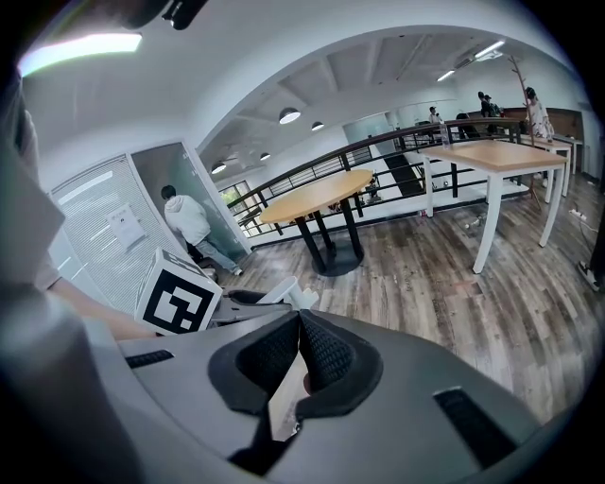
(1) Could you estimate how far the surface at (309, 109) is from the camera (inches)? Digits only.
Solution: 178
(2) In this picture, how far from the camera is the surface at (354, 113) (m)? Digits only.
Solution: 4.93
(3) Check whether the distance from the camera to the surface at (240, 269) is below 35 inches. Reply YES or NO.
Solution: NO
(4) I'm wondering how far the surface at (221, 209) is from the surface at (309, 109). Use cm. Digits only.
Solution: 546
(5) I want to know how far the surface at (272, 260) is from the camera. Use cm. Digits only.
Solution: 200
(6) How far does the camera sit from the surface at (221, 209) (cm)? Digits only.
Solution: 224
